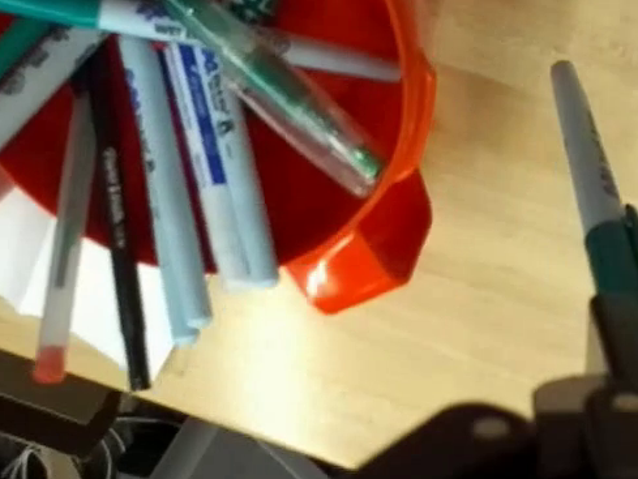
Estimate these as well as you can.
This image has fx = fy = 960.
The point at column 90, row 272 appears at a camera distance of forty-three centimetres.
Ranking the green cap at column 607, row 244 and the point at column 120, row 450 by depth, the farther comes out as the point at column 120, row 450.
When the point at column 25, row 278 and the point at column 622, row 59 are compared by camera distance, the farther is the point at column 25, row 278.
